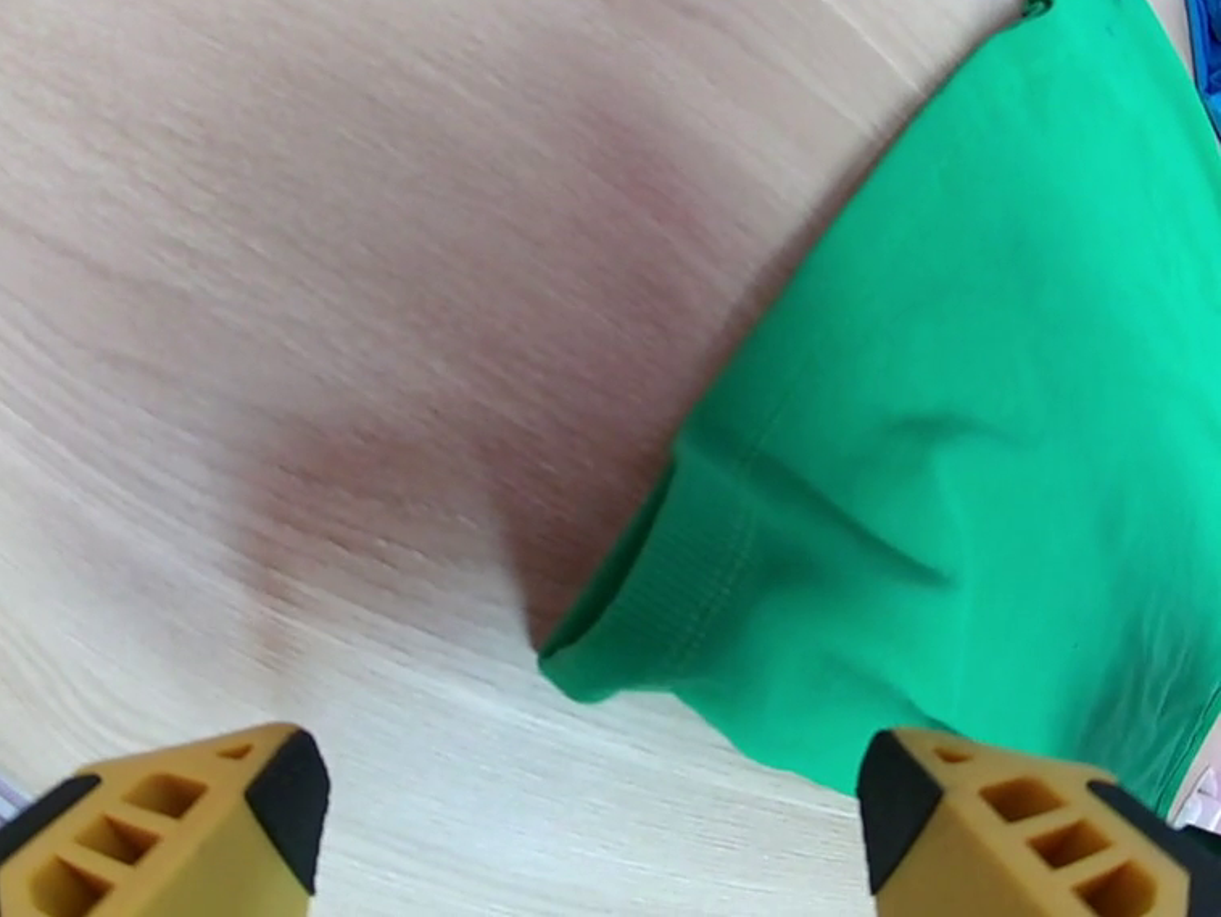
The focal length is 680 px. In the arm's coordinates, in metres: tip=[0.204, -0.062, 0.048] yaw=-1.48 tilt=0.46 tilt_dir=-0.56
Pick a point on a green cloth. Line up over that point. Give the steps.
Green cloth: pixel (936, 503)
Going straight down, the gripper lands at: (533, 658)
Gap right in the picture ≈ 0.103 m
Gap up in the picture ≈ 0.026 m
Picture right, in the arm's axes = (cos(yaw), sin(yaw)) = (cos(-1.48), sin(-1.48)) = (0.091, -0.996)
Picture up, in the arm's axes = (-sin(yaw), cos(yaw)) = (0.996, 0.091)
Move = gap right × picture right + gap up × picture up = 0.103 × (0.091, -0.996) + 0.026 × (0.996, 0.091) = (0.035, -0.100) m
New position = tip + move = (0.204, -0.062) + (0.035, -0.100) = (0.239, -0.162) m
Length of the move = √(0.035² + (-0.100)²) = 0.106 m
Lined up before moving (within 0.02 m)? 0.106 ≥ 0.02, so no
